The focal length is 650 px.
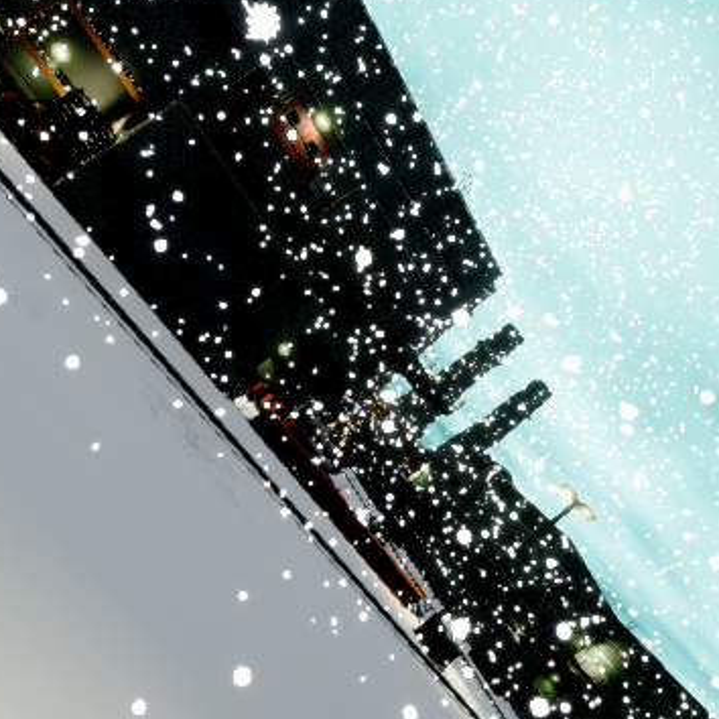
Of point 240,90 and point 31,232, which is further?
point 240,90

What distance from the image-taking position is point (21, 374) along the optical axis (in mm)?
9126

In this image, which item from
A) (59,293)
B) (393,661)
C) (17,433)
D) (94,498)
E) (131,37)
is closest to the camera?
(17,433)

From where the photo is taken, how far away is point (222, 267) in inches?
882

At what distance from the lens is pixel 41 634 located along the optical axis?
578 centimetres

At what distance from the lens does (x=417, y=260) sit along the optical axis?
3440cm

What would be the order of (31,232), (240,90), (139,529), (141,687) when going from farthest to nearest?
(240,90), (31,232), (139,529), (141,687)

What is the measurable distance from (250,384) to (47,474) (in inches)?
689

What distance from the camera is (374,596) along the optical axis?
963 inches

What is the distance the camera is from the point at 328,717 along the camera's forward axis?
37.2 ft

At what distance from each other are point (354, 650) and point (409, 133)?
23957 mm

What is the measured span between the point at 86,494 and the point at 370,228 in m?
26.0

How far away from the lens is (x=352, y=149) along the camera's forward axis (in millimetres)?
31061

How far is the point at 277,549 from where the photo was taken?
54.0ft

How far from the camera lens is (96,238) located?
20989mm

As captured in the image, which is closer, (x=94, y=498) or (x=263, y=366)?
(x=94, y=498)

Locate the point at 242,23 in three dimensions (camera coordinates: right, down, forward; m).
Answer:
(-5.06, -14.56, 27.35)

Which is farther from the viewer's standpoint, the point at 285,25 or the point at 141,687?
the point at 285,25

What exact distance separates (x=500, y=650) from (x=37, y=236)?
45320 mm

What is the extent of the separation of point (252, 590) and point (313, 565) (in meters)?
7.34

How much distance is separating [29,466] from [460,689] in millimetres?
26823

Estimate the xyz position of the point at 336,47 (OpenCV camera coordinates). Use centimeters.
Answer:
(-109, -1431, 2902)

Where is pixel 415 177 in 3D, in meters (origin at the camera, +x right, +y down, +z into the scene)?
(2.81, -9.31, 32.57)
